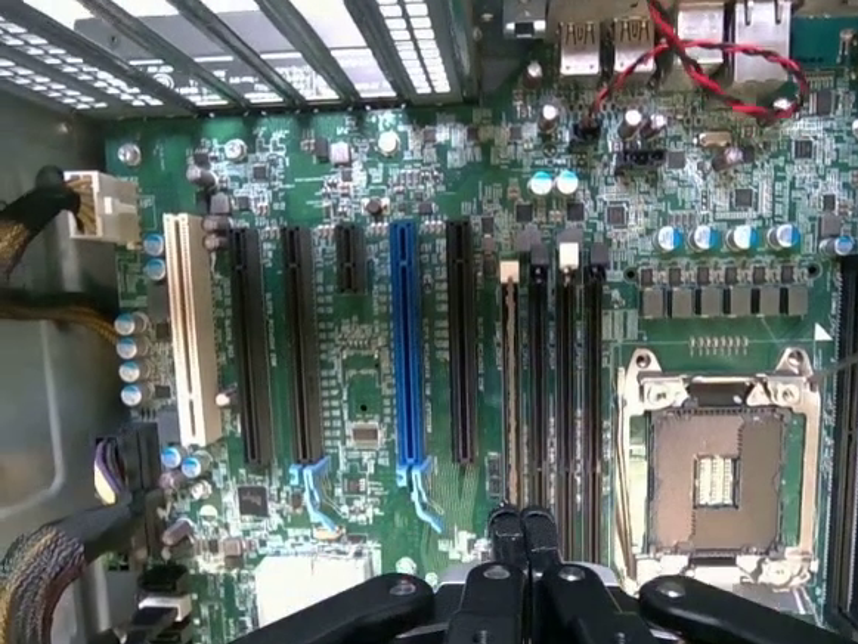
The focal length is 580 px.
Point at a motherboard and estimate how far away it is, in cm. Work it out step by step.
Pixel: (408, 321)
Edges: (119, 352), (842, 319)
Size in pixels = sqrt((842 - 119)^2 + (352 - 319)^2) = 724 px
Real size: about 27.1 cm
Depth = focal length * real size / size in pixels = 580 * 27.1 / 724 = 21.7 cm
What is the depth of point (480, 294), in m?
0.22
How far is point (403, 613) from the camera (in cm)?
9.7
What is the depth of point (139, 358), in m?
0.23
